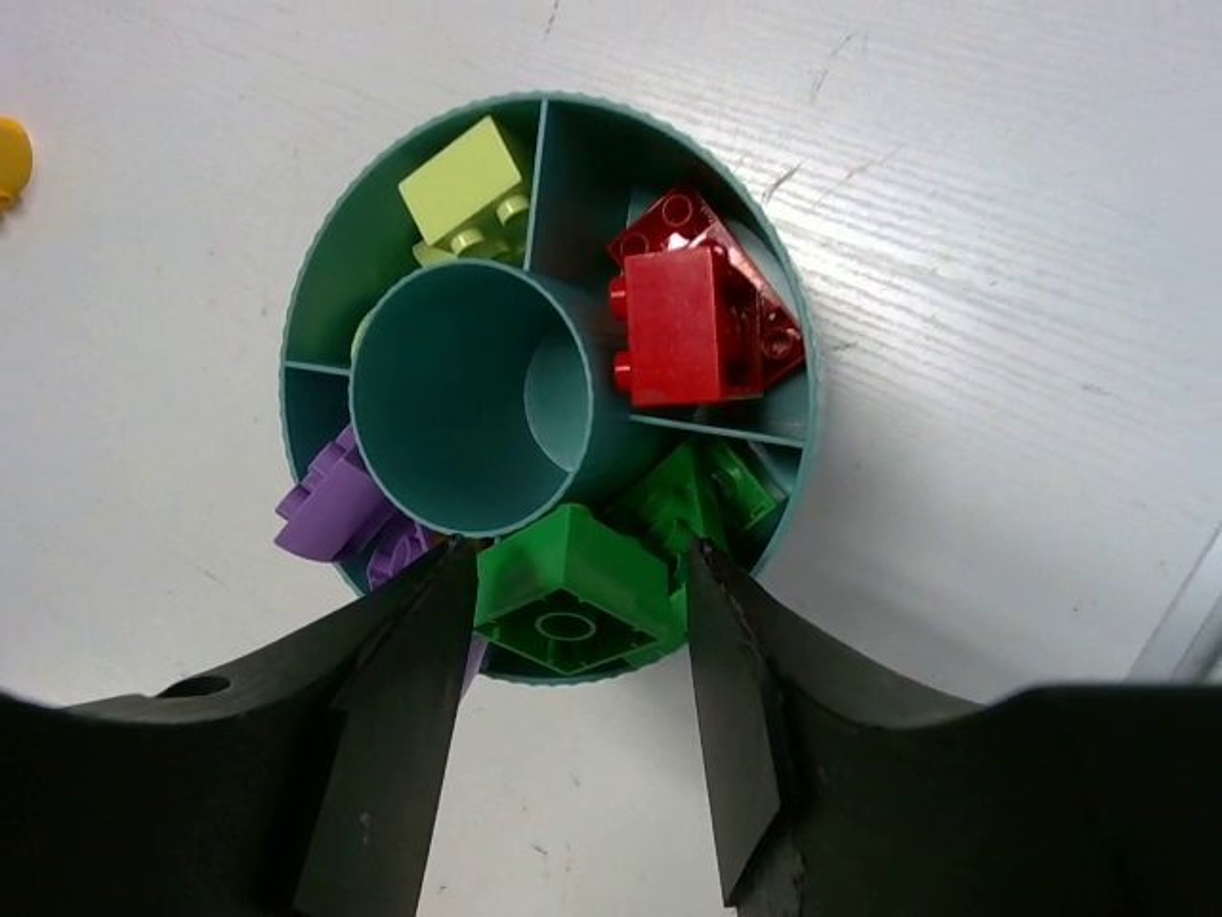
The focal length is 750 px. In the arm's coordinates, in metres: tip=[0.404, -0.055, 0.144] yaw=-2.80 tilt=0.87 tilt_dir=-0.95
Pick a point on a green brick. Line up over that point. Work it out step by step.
Green brick: at (575, 597)
Going straight down, the gripper lands at: (582, 551)
Error right in the image: about -0.004 m
Error up in the image: about -0.011 m
Image right, in the arm's axes = (cos(yaw), sin(yaw)) = (cos(-2.80), sin(-2.80)) = (-0.942, -0.335)
Image up, in the arm's axes = (-sin(yaw), cos(yaw)) = (0.335, -0.942)
Move = error right * image right + error up * image up = -0.004 * (-0.942, -0.335) + (-0.011) * (0.335, -0.942) = (0.000, 0.012) m
New position = tip + move = (0.404, -0.055) + (0.000, 0.012) = (0.404, -0.043) m
Length of the move = sqrt(0.000^2 + 0.012^2) = 0.012 m
Lined up before moving (within 0.02 m)? 0.012 < 0.02, so yes
